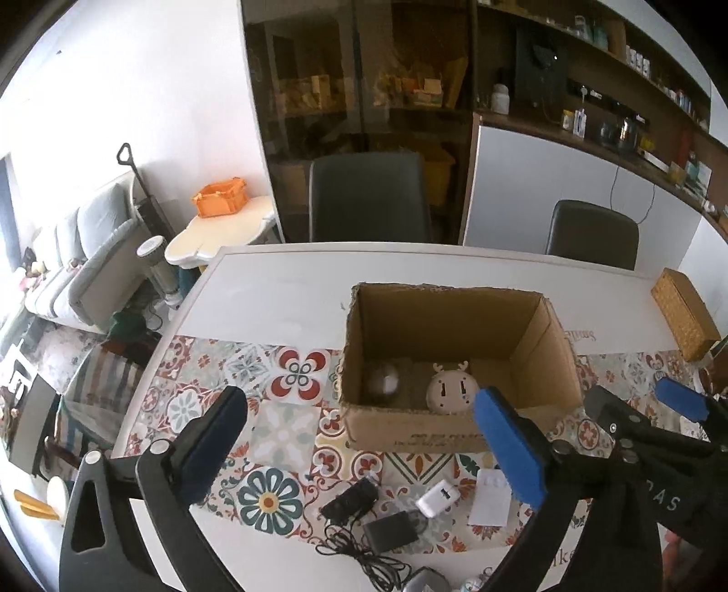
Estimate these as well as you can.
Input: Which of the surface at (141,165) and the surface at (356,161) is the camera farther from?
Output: The surface at (141,165).
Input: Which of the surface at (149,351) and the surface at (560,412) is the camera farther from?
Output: The surface at (149,351).
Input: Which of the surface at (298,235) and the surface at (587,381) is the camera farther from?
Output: The surface at (298,235).
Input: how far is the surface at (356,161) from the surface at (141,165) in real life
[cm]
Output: 170.6 cm.
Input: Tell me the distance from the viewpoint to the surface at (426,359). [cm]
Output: 39.9 cm.
